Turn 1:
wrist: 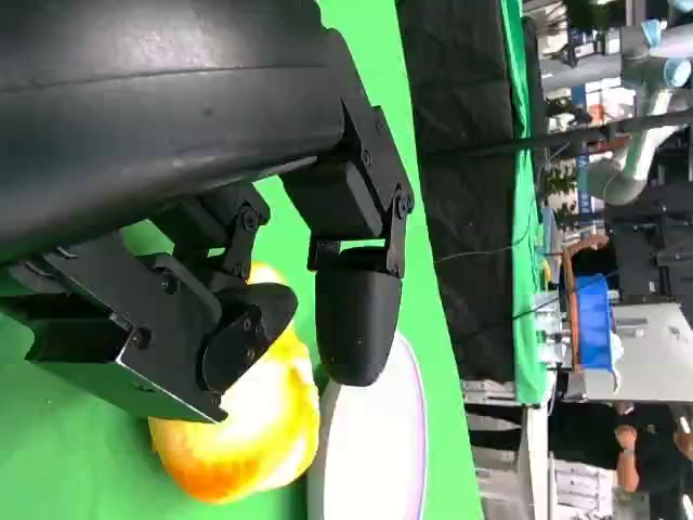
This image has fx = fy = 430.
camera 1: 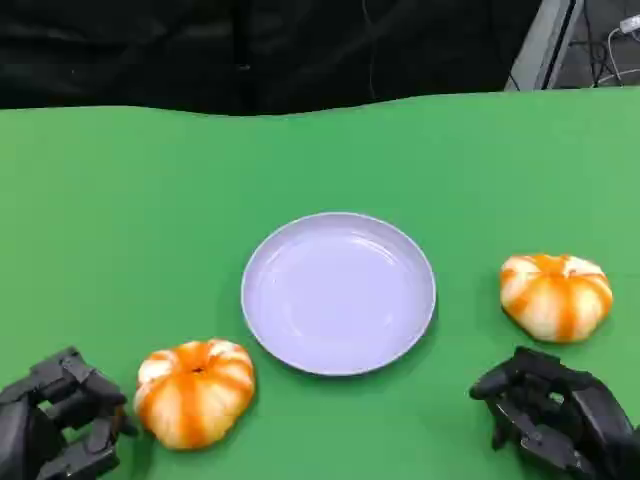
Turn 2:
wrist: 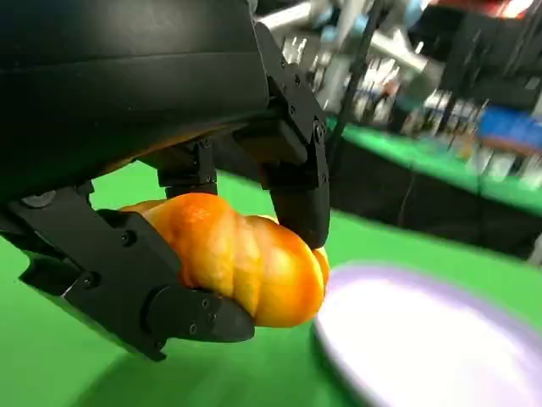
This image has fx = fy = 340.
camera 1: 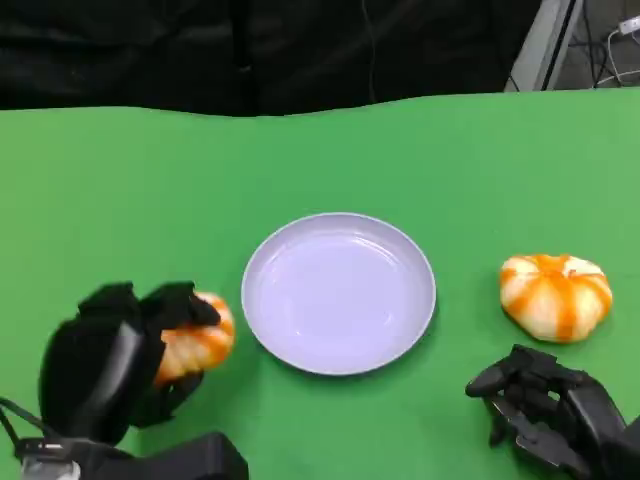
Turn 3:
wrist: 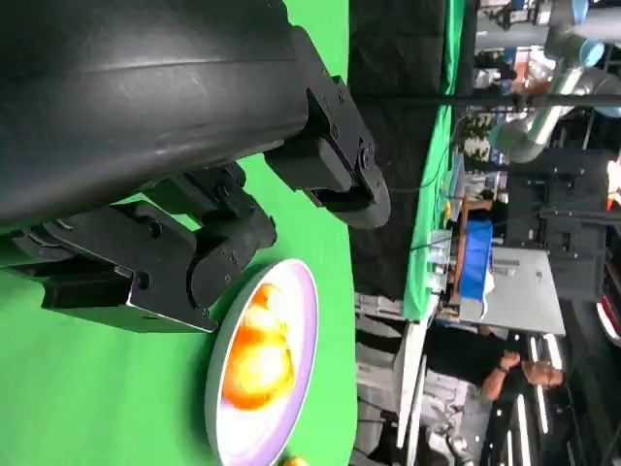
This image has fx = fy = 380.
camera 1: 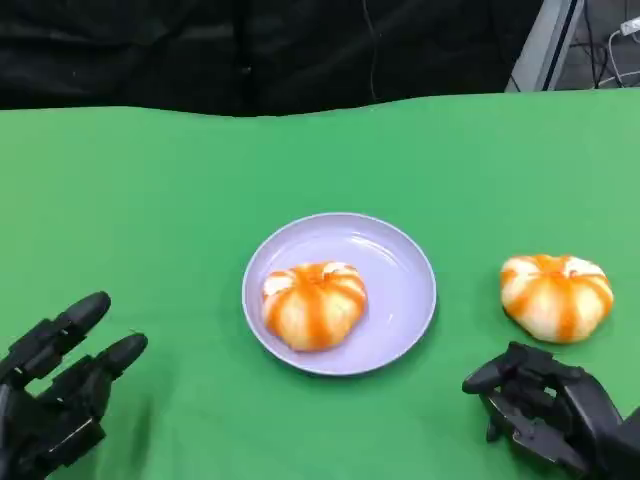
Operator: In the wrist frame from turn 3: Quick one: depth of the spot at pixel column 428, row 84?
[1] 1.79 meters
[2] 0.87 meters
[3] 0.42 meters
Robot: [2]
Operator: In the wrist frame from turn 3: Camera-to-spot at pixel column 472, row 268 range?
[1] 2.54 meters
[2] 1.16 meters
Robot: [2]
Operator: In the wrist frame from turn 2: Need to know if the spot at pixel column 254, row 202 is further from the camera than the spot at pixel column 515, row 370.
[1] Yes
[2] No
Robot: [1]
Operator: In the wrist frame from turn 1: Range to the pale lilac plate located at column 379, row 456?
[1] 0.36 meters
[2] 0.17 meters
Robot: [1]
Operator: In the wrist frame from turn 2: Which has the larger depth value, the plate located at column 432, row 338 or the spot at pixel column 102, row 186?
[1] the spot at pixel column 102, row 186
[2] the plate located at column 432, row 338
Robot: [1]
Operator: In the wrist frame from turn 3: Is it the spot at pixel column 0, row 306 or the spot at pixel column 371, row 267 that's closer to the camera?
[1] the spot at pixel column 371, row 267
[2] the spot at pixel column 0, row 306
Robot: [2]
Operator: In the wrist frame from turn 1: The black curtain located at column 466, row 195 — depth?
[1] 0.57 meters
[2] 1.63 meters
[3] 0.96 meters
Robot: [3]
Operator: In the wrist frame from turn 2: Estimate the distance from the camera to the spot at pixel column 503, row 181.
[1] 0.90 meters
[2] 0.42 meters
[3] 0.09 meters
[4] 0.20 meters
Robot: [1]
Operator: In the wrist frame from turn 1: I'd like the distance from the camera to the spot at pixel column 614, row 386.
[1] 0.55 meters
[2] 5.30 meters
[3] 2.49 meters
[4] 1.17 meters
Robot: [4]
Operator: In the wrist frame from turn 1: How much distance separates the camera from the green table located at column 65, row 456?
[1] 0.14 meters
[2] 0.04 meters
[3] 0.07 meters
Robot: [1]
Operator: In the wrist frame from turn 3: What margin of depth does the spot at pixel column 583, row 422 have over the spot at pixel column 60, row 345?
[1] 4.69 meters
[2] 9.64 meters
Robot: [1]
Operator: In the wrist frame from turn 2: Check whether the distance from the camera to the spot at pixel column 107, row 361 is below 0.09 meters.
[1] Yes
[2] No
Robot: [2]
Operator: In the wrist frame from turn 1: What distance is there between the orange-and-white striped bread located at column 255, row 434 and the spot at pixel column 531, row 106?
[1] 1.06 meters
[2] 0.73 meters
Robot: [1]
